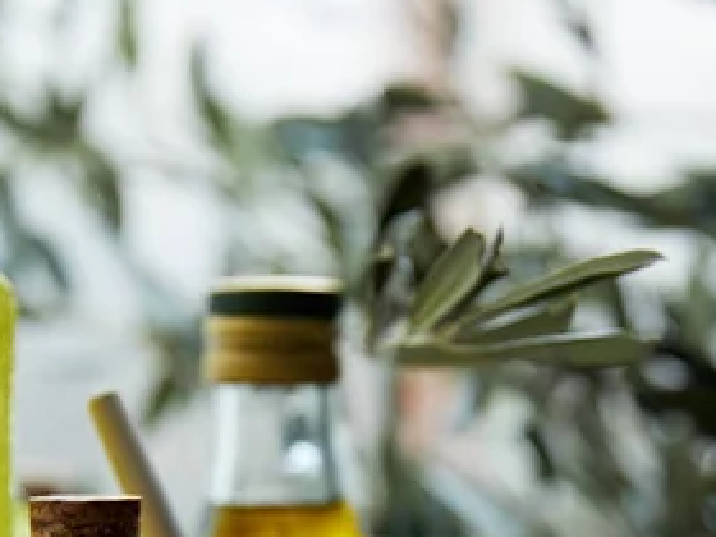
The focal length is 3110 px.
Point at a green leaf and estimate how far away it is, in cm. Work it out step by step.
Position in the image: (528, 351)
Edges: (395, 351), (650, 349)
Size in the image = sqrt((650 - 395)**2 + (351 - 349)**2) = 255 px
Actual size ~ 5.1 cm
Depth = focal length * actual size / size in the image = 3110 * 5.1 / 255 = 62.2 cm
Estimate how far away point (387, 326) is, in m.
0.66
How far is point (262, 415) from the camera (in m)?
0.64
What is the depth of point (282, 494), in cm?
63.3
